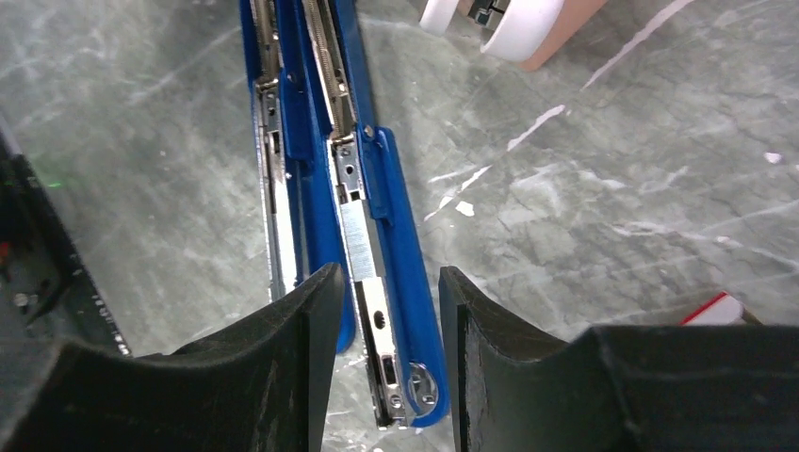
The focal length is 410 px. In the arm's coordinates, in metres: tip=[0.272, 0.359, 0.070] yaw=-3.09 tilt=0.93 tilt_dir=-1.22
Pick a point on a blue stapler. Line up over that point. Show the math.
Blue stapler: at (336, 206)
Spot straight below the gripper: (440, 261)
Error right in the picture ≈ -0.040 m
Error up in the picture ≈ 0.027 m
Picture right, in the arm's axes = (cos(yaw), sin(yaw)) = (cos(-3.09), sin(-3.09)) = (-0.999, -0.052)
Picture up, in the arm's axes = (-sin(yaw), cos(yaw)) = (0.052, -0.999)
Move = error right × picture right + error up × picture up = -0.040 × (-0.999, -0.052) + 0.027 × (0.052, -0.999) = (0.041, -0.025) m
Target = tip + move = (0.272, 0.359) + (0.041, -0.025) = (0.313, 0.334) m
Distance to move = √(0.041² + (-0.025)²) = 0.048 m
Already lined up (within 0.02 m)? 0.048 ≥ 0.02, so no
